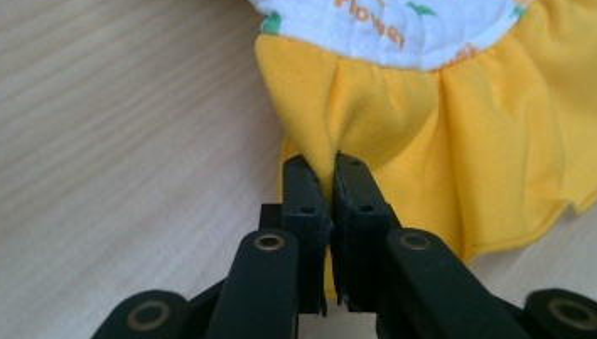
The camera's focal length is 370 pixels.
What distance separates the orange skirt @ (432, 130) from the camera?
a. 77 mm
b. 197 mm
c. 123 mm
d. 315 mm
c.
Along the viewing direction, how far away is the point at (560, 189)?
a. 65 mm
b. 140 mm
b.
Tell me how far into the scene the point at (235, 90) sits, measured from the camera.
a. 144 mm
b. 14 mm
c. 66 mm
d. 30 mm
a.
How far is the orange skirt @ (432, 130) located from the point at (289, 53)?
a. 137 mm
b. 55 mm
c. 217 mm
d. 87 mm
b.
